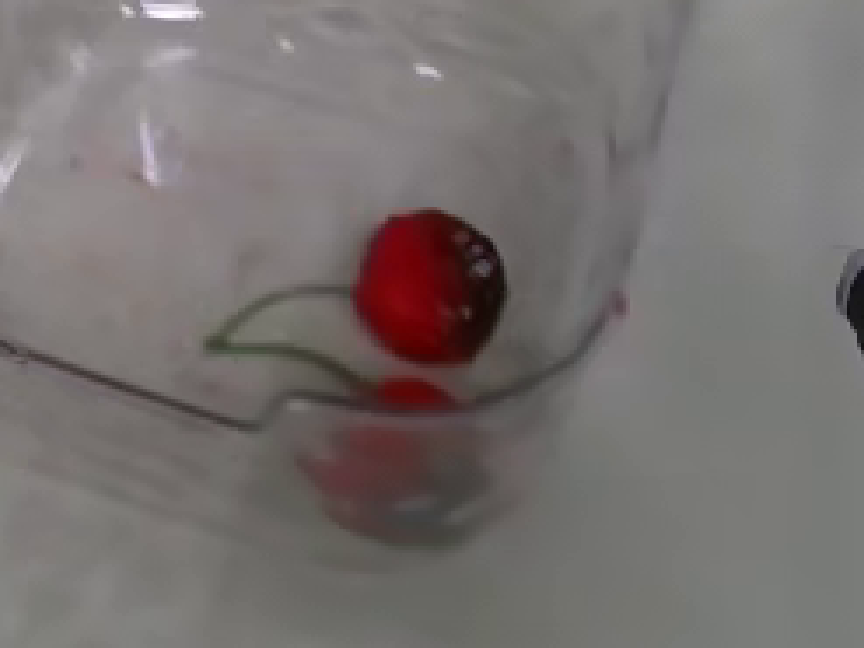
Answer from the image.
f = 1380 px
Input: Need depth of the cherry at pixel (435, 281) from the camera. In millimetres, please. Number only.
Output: 282
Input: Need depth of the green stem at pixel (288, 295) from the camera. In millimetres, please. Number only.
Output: 302
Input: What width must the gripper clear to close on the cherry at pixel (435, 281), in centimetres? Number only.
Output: 3.0
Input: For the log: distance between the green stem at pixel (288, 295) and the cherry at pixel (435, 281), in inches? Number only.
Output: 1.4
